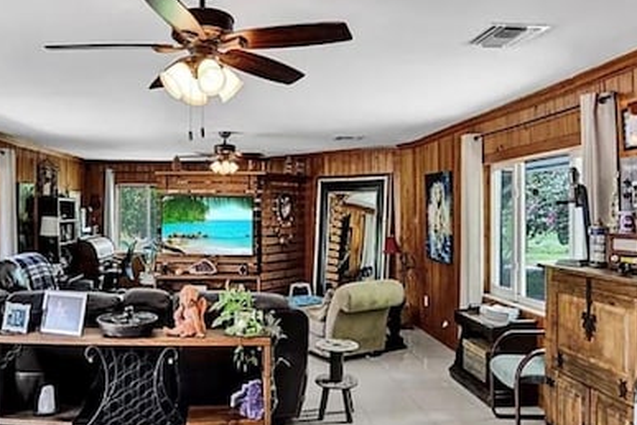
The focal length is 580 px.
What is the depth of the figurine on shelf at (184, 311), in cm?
344.1
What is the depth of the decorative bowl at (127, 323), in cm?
343.0
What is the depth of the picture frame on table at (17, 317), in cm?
341.6
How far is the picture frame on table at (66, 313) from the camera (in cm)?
343.4
